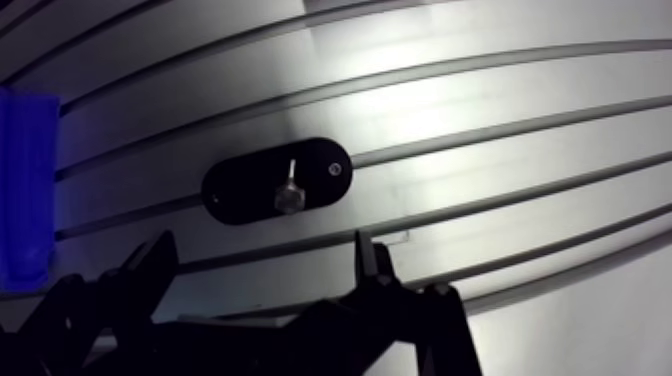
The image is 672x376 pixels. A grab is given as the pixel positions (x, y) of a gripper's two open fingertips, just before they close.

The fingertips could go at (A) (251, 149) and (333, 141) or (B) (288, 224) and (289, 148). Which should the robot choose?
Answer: B

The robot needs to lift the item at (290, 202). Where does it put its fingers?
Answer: [[269, 173], [323, 203]]

